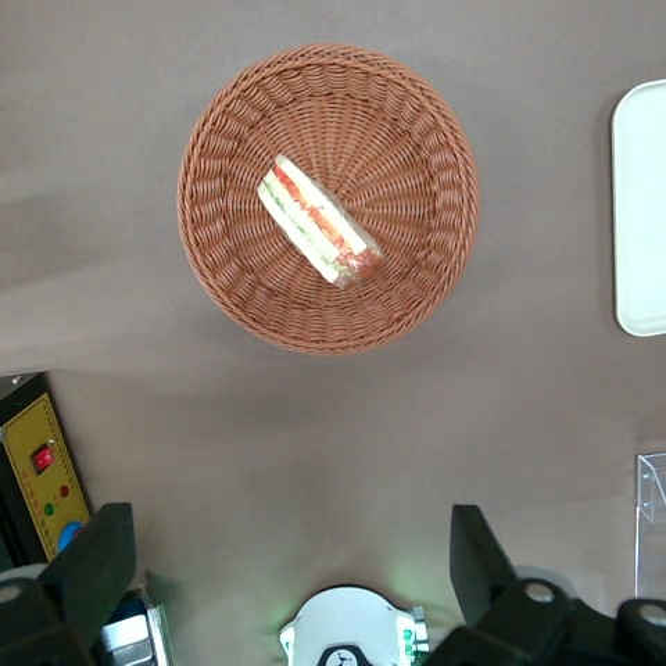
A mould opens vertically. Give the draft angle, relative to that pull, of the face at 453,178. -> 23°.
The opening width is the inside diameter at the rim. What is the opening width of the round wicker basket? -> 0.273 m.
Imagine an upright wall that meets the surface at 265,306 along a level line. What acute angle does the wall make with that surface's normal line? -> 57°.
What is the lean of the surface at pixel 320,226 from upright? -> 46°.
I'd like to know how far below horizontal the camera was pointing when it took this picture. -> 73°.
